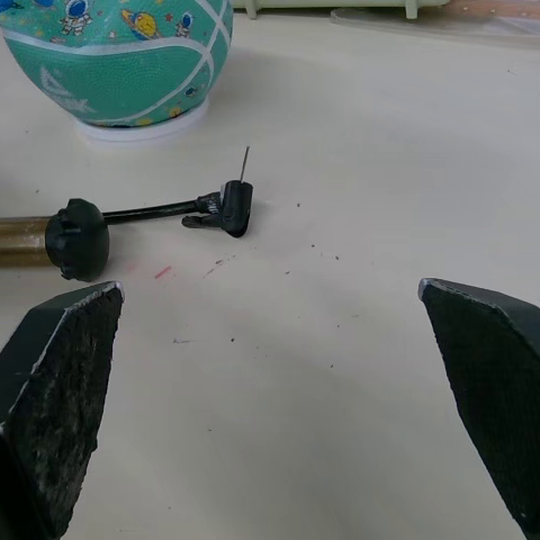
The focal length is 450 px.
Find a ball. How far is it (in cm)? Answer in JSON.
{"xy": [120, 62], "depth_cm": 29.3}
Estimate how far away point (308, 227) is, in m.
0.257
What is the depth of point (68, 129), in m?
0.382
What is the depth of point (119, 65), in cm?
29.4
